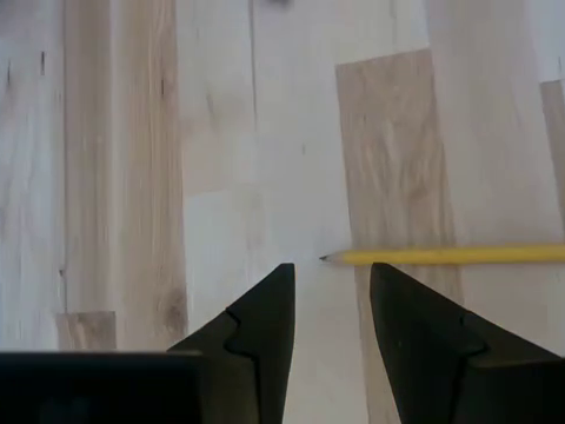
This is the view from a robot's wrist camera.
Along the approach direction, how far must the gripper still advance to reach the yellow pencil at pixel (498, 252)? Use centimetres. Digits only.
5.2
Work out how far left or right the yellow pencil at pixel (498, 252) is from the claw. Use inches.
right 2.9
